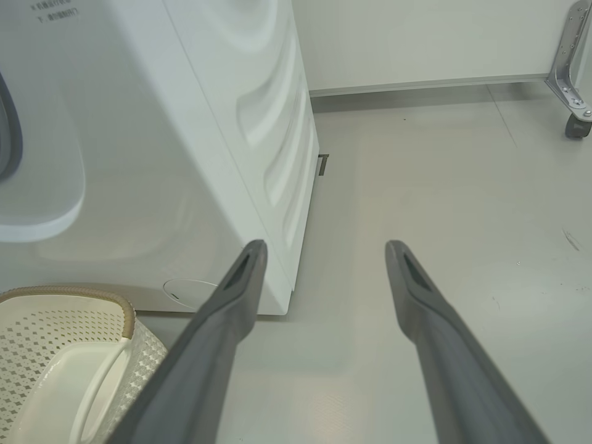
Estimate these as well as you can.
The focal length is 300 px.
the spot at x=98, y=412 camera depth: 30.2 centimeters
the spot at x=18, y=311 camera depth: 45.6 centimeters
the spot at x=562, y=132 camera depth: 65.3 centimeters
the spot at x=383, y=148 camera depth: 75.0 centimeters
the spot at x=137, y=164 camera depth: 26.4 centimeters
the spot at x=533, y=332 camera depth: 38.6 centimeters
